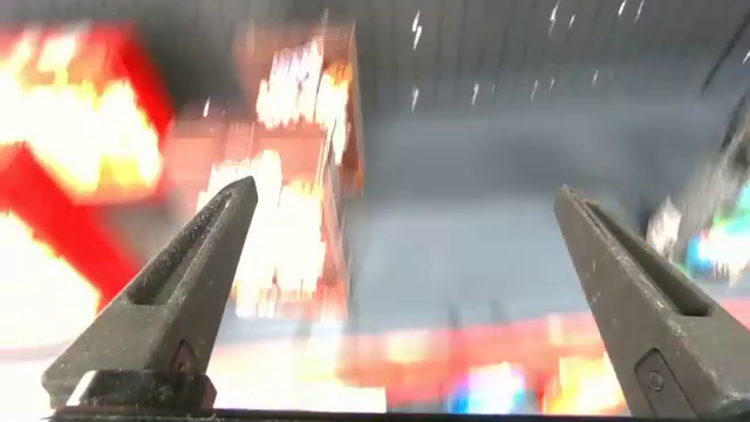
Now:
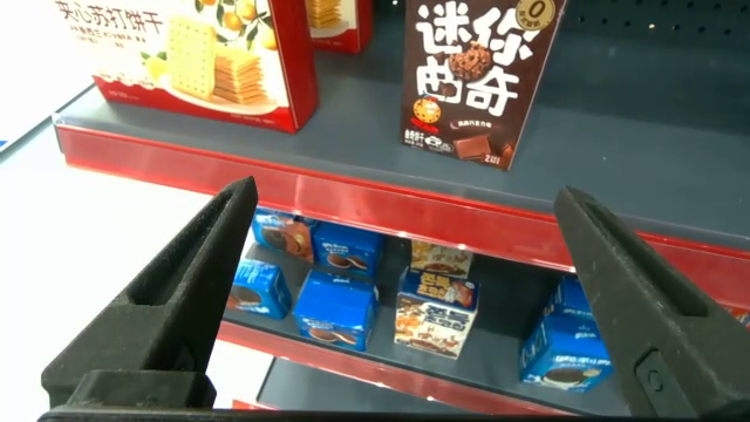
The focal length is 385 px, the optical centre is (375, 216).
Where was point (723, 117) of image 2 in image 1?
[522, 184]
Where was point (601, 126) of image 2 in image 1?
[422, 224]
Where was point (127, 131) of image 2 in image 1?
out of view
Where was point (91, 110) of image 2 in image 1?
out of view
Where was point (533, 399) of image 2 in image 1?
out of view
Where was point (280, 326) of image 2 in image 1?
out of view
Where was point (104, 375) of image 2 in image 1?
on the gripper
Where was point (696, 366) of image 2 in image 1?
on the gripper
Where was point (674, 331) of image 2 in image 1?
on the gripper
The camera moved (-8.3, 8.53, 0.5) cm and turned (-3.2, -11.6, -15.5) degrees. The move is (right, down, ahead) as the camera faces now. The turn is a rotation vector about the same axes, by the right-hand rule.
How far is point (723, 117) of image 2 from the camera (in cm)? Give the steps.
Same point in image 1: (522, 184)
Lens distortion: small
Without the rotation = (522, 184) rotated by (3.2, 11.6, 15.5) degrees = (627, 214)
Disparity in y = 214 - 117 = 97 px
Pixels from centre = 214 - 216 = -2 px
Depth = (focal length * move down - pixels from centre * move ahead) / disparity = (385 * 8.53 - (-2) * 0.5) / 97 = (3284.05 - (-1)) / 97 = 3285.05 / 97 = 33.9 cm
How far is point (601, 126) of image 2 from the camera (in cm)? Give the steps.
Same point in image 1: (422, 224)
Lens distortion: small
Without the rotation = (422, 224) rotated by (3.2, 11.6, 15.5) degrees = (502, 226)
Disparity in y = 226 - 126 = 100 px
Pixels from centre = 226 - 216 = 10 px
Depth = (focal length * move down - pixels from centre * move ahead) / disparity = (385 * 8.53 - 10 * 0.5) / 100 = (3284.05 - 5) / 100 = 3279.05 / 100 = 32.8 cm
